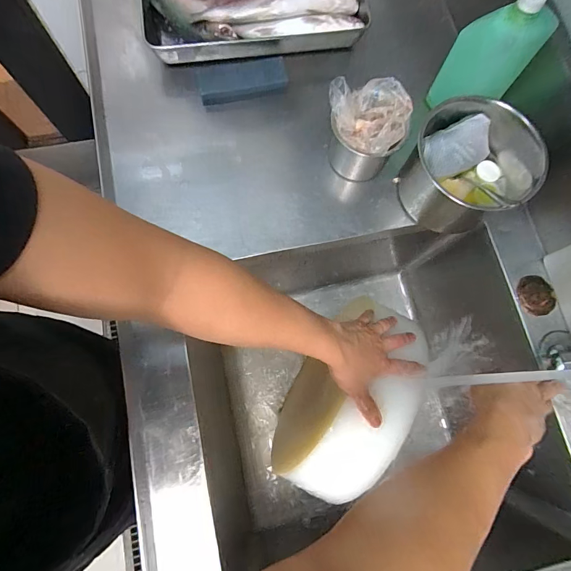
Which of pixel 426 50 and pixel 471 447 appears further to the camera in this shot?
pixel 426 50

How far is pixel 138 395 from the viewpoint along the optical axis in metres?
0.489

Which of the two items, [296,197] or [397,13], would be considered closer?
[296,197]

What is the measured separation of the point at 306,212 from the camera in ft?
1.881

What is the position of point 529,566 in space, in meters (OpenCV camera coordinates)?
(0.330, 0.381, 0.469)

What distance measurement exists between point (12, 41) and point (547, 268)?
1188 millimetres

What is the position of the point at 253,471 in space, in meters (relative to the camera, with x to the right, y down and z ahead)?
(-0.071, 0.417, 0.778)

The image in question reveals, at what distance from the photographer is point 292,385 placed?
32.81 inches

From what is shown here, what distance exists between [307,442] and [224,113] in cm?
57.4

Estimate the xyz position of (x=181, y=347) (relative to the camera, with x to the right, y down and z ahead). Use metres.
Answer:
(-0.153, 0.091, 0.510)

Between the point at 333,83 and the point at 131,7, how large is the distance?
1.550 ft

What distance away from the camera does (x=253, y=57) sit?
2.003ft

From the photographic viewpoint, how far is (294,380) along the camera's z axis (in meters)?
0.839

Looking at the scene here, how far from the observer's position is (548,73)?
0.499 m

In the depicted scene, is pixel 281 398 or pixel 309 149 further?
pixel 281 398

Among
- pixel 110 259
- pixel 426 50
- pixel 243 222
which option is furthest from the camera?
pixel 426 50

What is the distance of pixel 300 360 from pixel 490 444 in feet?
1.808

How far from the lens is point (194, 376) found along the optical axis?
831 millimetres

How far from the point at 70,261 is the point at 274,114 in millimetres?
502

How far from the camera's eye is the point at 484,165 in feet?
1.799

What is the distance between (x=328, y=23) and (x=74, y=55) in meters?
0.627

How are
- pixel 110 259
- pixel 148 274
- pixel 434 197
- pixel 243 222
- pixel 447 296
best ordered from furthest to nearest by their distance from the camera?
pixel 447 296, pixel 243 222, pixel 434 197, pixel 148 274, pixel 110 259

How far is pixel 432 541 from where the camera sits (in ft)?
0.807
